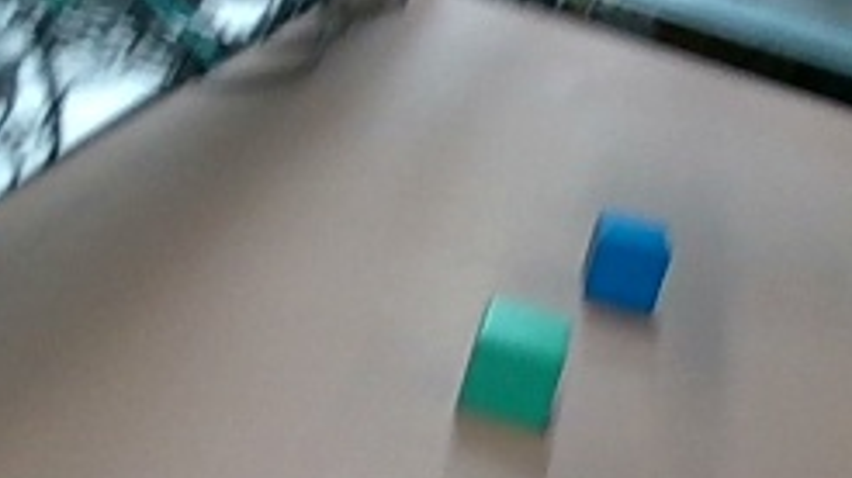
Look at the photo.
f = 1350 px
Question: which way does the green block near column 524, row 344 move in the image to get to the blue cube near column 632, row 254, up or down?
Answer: up

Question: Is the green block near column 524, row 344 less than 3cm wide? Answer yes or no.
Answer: No.

